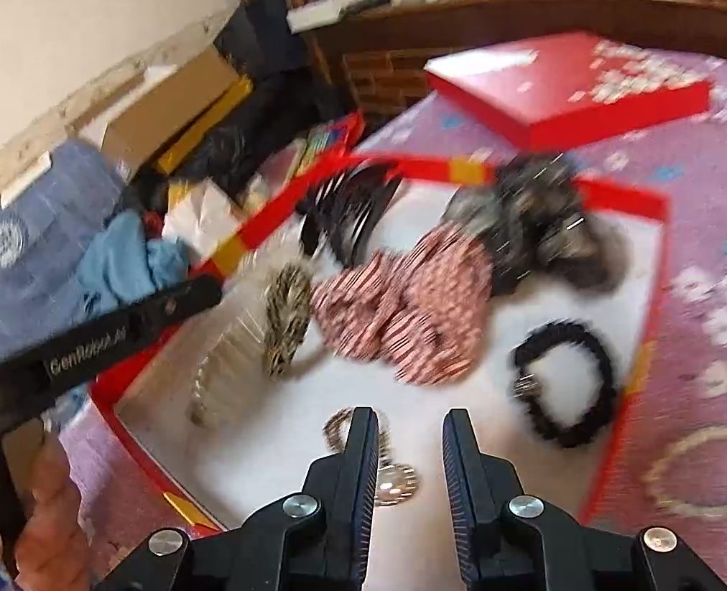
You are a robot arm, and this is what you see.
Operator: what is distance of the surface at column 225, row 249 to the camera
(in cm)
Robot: 30.2 cm
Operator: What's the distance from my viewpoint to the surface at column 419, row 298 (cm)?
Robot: 18.4 cm
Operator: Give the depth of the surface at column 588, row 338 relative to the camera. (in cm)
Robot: 18.1 cm
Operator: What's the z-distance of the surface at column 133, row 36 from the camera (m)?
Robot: 1.145 m
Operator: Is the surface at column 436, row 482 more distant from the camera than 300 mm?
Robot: No
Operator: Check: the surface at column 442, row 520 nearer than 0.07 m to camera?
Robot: No
